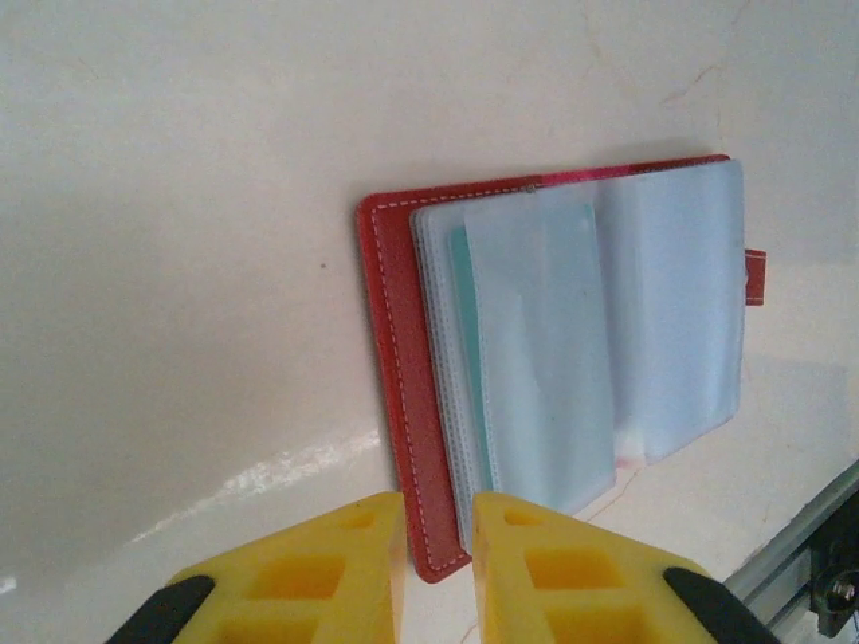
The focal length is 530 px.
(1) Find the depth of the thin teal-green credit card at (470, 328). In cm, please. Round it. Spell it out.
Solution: thirteen centimetres
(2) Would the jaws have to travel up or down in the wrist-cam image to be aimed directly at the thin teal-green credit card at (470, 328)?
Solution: up
